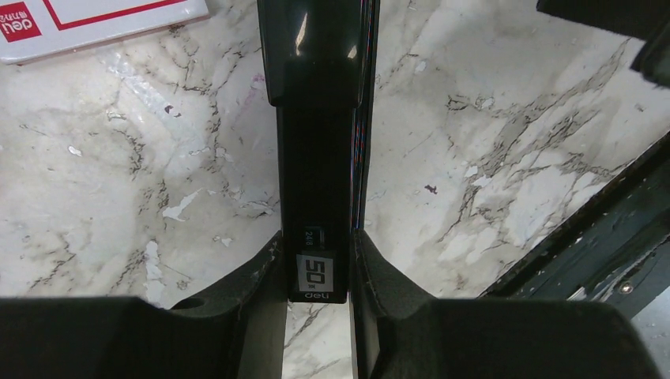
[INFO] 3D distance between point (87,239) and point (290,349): 12.1 centimeters
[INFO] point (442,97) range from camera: 17.3 centimeters
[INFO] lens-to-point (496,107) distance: 18.4 centimeters
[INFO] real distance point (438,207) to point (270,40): 14.2 centimeters
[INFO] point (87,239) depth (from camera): 14.7 centimeters
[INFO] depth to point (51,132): 13.0 centimeters
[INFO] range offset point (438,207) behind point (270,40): 11.2 centimeters
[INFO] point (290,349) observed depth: 20.1 centimeters
